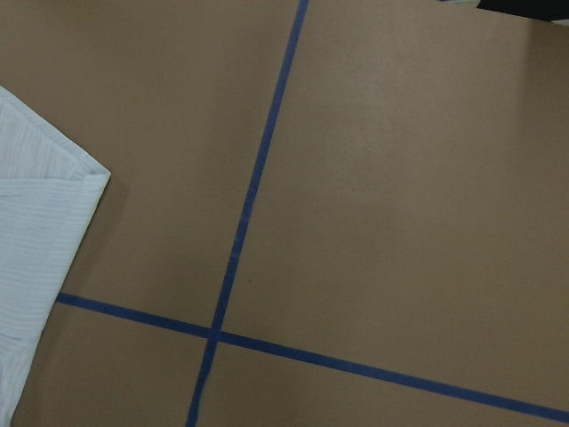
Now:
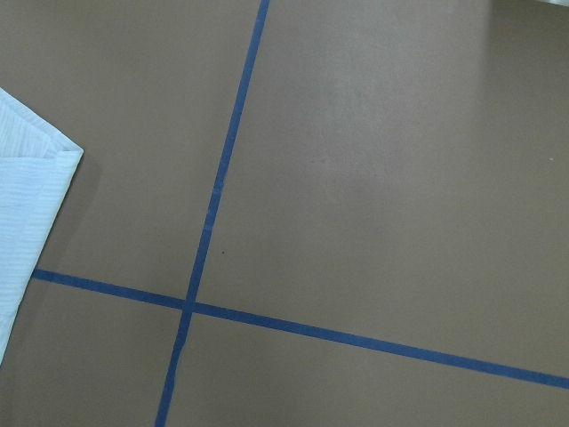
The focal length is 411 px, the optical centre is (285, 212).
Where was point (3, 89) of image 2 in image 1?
[30, 107]
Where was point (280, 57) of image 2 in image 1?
[311, 81]
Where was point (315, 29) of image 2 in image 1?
[347, 53]
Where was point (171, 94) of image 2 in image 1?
[199, 117]
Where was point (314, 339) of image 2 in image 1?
[341, 374]
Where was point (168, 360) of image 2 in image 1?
[192, 391]
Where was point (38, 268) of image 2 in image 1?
[63, 292]
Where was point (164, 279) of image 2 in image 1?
[189, 307]
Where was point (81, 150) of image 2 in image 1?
[108, 173]
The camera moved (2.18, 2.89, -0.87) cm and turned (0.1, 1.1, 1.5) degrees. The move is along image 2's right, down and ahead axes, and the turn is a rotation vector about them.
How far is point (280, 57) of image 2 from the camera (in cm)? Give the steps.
Match in image 1: (311, 81)
Lens distortion: small
Corrected for the turn = (311, 81) rotated by (-0.1, -1.1, -1.5) degrees = (300, 81)
Shift in y = 81 - 57 = 24 px
Pixels from centre = 81 - 212 = -131 px
Depth = (focal length * move down - pixels from centre * move ahead) / shift = (411 * 2.89 - (-131) * (-0.87)) / 24 = (1187.79 - 113.97) / 24 = 1073.82 / 24 = 44.7 cm
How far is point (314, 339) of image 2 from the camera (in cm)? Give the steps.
Match in image 1: (341, 374)
Lens distortion: small
Corrected for the turn = (341, 374) rotated by (-0.1, -1.1, -1.5) degrees = (337, 373)
Shift in y = 373 - 339 = 34 px
Pixels from centre = 373 - 212 = 161 px
Depth = (focal length * move down - pixels from centre * move ahead) / shift = (411 * 2.89 - 161 * (-0.87)) / 34 = (1187.79 - (-140.07)) / 34 = 1327.86 / 34 = 39.1 cm
